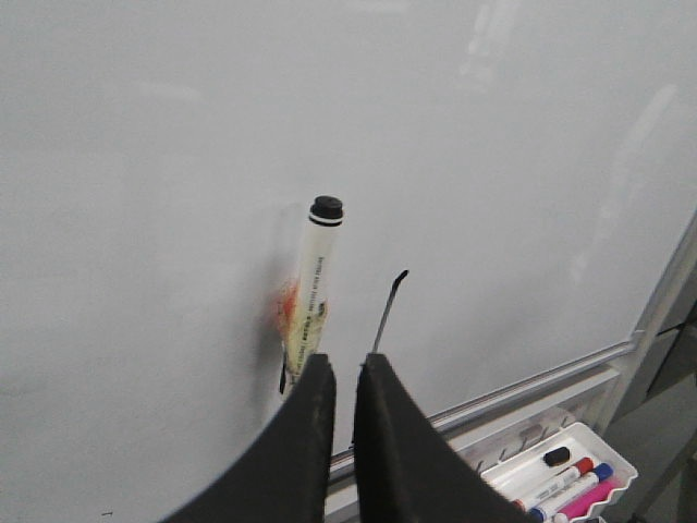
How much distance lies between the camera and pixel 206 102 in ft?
0.650

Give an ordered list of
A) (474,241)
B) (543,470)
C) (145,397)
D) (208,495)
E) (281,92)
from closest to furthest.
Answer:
(208,495)
(281,92)
(145,397)
(474,241)
(543,470)

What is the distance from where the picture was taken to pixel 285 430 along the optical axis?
81 millimetres

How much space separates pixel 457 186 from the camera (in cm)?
31.1

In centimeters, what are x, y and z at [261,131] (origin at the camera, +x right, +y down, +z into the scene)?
(-3.5, -4.4, 21.8)

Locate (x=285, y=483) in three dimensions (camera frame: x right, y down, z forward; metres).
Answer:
(-0.008, 0.031, 0.068)

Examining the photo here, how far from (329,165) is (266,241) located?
0.149 ft

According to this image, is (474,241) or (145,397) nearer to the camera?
(145,397)

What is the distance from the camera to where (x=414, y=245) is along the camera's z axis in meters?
0.312

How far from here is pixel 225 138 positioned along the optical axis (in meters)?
0.210

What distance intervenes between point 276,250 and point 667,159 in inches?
15.03

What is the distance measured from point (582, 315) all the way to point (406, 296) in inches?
10.43

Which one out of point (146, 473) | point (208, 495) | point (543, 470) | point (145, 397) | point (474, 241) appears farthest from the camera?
point (543, 470)

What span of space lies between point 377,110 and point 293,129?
45 mm

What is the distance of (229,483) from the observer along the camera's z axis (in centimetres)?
6.8

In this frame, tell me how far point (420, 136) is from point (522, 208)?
124 millimetres

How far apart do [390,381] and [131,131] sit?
0.137 m

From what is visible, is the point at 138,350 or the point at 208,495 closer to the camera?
the point at 208,495

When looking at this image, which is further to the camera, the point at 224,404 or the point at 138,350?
the point at 224,404

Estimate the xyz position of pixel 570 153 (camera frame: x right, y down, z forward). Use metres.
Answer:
(0.150, -0.059, 0.367)

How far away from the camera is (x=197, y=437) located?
0.277 meters

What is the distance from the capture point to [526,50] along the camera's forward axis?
0.290 m

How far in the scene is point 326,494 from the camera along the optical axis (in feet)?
0.217
